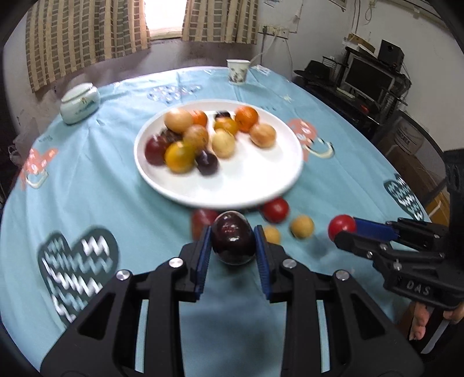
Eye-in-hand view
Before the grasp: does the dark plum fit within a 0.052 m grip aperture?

yes

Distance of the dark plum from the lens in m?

0.103 m

